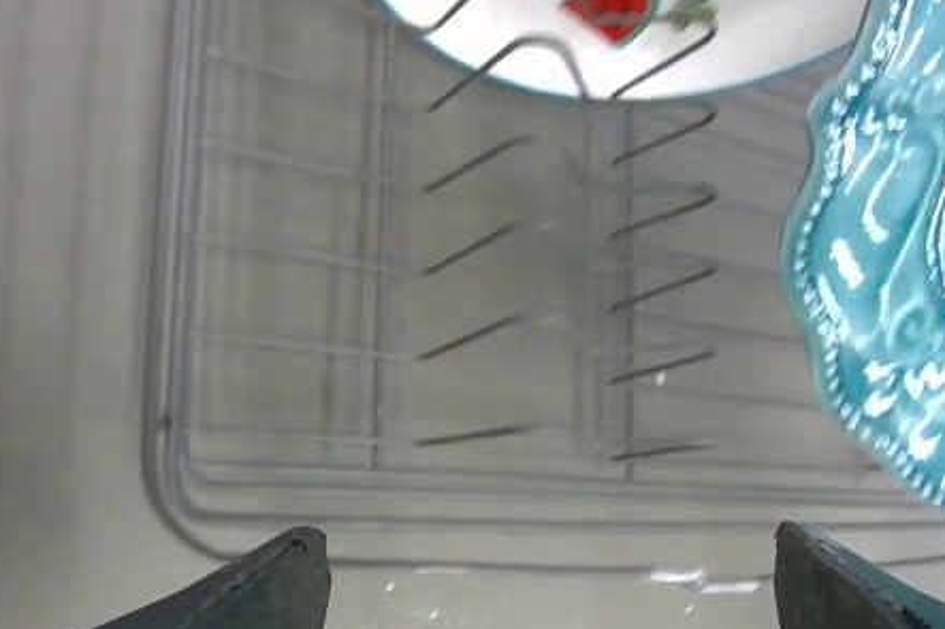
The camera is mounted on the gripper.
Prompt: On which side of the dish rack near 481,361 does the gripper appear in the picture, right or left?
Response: Right

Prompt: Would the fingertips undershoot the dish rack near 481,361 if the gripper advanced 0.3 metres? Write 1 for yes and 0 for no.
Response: 0

